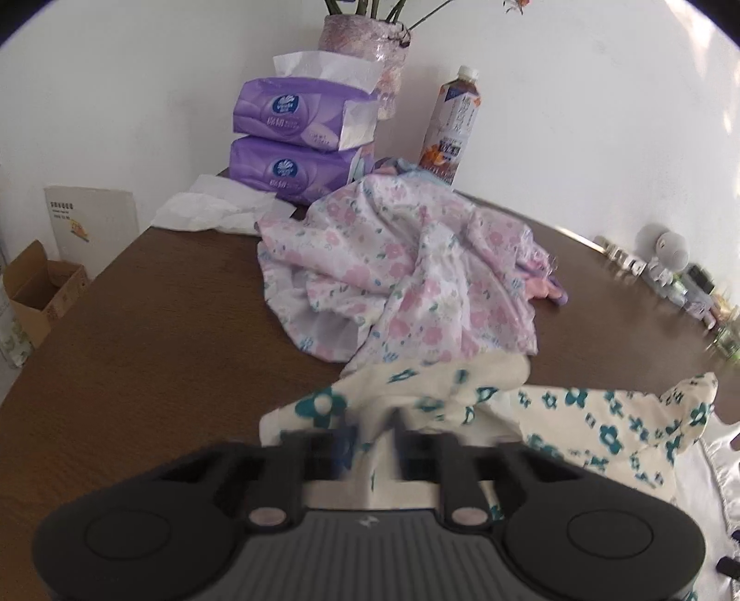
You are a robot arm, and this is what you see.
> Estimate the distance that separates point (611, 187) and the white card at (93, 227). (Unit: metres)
1.219 metres
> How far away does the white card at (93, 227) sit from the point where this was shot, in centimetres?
67.5 centimetres, roughly.
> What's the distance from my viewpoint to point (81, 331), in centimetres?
That's 18.6 centimetres.
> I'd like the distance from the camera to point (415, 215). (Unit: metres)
It's 0.290 metres away.
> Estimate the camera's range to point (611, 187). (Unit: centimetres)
Depth: 48.5 centimetres.
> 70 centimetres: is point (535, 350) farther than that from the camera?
no
